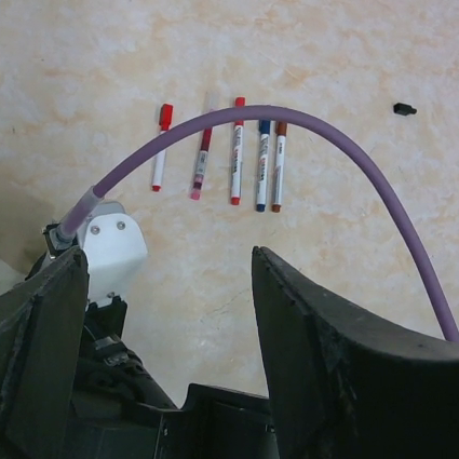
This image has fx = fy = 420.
Query: To bring the red pen cap seen at column 166, row 110 toward the white pen seen at column 277, row 171, should the gripper drag it leftward in the image?
Result: no
Query: Taking error as where the robot ended minus where it should be, in image x increasing rightward: if it should be at the red pen cap seen at column 166, row 110 but ended at the white pen seen at column 277, row 171, is the error positive or negative?
Result: positive
